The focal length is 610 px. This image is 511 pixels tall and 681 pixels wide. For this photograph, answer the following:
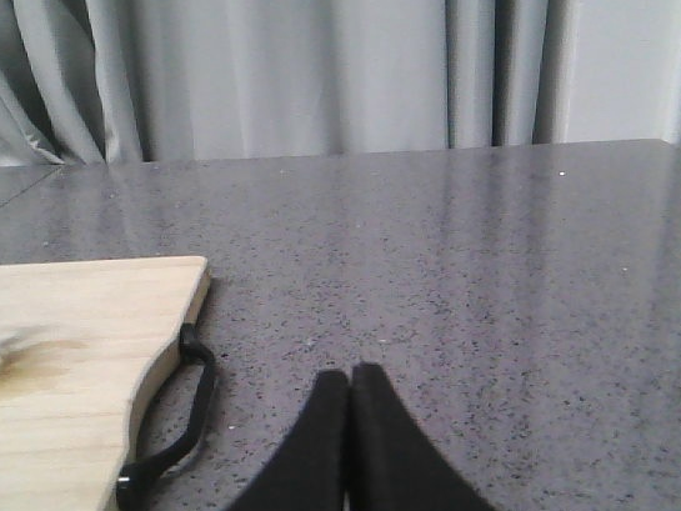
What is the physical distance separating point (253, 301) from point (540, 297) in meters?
0.168

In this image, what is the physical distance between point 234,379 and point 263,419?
0.035 m

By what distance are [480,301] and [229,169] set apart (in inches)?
14.89

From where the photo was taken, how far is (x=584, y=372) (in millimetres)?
284

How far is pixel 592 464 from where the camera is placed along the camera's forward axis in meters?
0.230

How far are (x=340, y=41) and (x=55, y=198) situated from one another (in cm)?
33.0

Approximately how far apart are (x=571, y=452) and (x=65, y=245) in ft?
1.249

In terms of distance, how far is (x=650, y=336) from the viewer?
0.309m

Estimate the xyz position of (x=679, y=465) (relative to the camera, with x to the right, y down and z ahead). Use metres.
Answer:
(0.126, 0.078, 0.227)

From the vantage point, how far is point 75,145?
2.227 feet

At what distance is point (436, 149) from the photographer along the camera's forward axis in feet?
2.285

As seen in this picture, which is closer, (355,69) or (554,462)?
(554,462)

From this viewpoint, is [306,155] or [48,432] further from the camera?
[306,155]

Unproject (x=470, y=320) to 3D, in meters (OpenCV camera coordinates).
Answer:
(0.071, 0.035, 0.333)

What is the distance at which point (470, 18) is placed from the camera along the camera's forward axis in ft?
2.093

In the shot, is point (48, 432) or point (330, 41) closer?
point (48, 432)

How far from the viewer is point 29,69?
2.141ft

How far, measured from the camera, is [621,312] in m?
0.334

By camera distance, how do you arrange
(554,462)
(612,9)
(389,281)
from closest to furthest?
(554,462) < (389,281) < (612,9)

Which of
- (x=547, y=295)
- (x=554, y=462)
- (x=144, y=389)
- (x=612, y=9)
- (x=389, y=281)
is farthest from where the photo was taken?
(x=612, y=9)

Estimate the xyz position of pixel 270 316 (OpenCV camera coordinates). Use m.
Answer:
(-0.040, 0.035, 0.348)

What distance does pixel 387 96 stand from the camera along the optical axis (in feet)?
2.230
